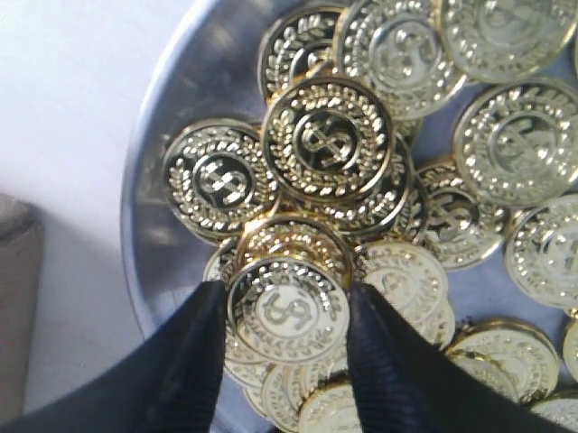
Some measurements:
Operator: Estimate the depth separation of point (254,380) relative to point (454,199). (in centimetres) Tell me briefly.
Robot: By about 2.2 cm.
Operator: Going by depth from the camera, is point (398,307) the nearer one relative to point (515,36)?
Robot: no
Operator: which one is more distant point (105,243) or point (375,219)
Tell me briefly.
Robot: point (105,243)
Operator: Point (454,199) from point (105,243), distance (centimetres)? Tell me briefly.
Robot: That's roughly 11.0 cm.
